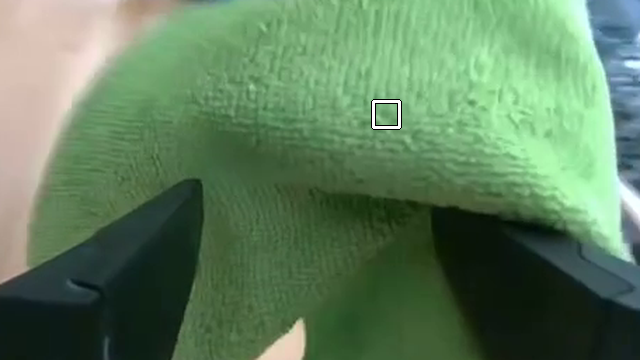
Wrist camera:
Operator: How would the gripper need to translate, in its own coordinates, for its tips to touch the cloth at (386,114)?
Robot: Travel 1.0 cm right, 2.7 cm up and 1.8 cm back.
